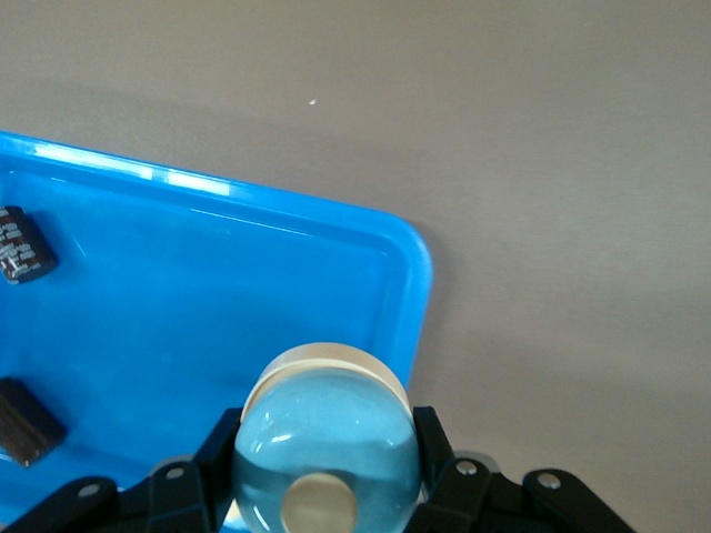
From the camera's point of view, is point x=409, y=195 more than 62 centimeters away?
No

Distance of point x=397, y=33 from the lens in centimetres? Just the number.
27.0

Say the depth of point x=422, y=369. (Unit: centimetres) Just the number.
28.8

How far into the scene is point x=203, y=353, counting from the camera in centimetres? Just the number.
30.0

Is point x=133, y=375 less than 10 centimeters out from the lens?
No

